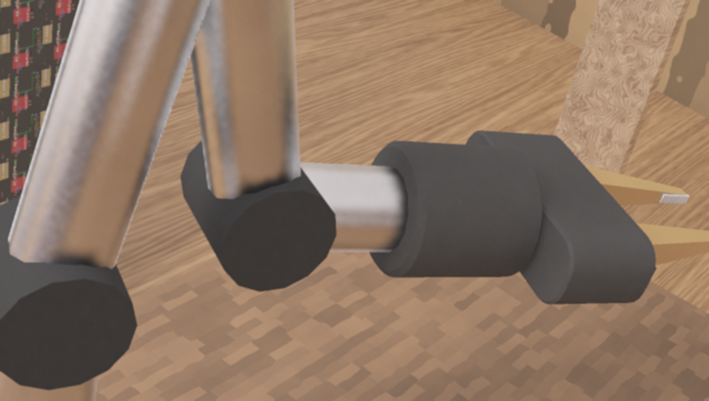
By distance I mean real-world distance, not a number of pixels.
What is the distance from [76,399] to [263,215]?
11.3 cm

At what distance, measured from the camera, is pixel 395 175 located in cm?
49.2

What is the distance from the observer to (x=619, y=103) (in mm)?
2002

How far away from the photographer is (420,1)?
3.619 m

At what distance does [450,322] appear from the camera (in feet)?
2.392

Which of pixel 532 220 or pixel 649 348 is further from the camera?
pixel 649 348

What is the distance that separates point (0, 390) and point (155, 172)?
191.3cm

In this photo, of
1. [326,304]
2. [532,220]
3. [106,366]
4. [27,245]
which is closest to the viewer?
[27,245]

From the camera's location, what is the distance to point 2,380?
0.423m

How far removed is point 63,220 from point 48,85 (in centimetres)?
118.5

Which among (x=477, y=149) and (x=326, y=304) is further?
(x=326, y=304)

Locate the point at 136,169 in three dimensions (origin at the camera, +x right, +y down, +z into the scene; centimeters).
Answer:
(-8.2, -1.2, 37.9)

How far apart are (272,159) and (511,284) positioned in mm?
398

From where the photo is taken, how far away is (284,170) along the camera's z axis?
0.440 meters

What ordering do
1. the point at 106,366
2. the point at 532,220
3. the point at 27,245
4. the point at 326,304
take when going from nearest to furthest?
the point at 27,245, the point at 106,366, the point at 532,220, the point at 326,304

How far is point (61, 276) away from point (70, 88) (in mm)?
73

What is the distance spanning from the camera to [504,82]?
314.3 centimetres

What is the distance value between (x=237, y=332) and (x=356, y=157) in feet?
6.201

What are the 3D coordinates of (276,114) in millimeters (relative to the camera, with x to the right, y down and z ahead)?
(-32, -36, 414)

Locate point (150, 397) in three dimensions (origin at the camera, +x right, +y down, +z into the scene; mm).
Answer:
(-124, 120, 609)

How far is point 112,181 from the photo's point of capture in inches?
14.76

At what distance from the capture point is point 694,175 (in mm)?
2838

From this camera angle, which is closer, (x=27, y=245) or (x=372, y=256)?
(x=27, y=245)
